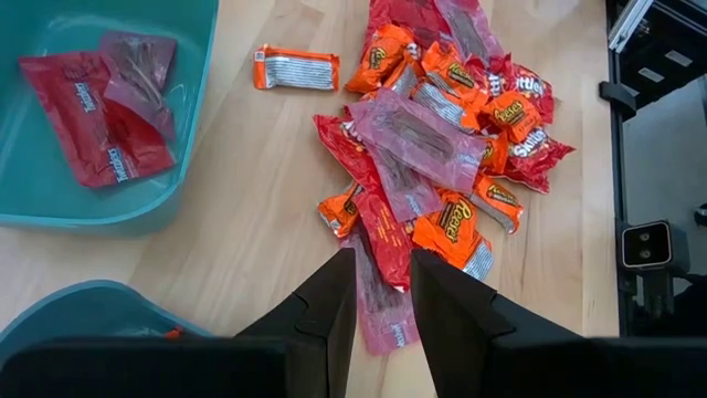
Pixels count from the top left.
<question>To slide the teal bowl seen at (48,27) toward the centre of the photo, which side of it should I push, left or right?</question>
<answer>left</answer>
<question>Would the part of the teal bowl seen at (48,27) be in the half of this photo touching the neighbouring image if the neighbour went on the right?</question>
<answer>no</answer>
